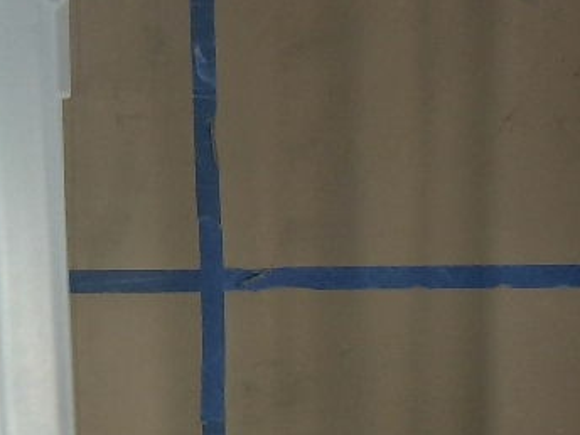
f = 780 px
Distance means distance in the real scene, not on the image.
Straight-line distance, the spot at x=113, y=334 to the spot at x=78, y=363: 0.020m.
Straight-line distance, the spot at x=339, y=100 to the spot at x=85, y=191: 0.113m.
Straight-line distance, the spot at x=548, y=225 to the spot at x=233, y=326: 0.140m.
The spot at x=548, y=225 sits 0.323m from the camera.
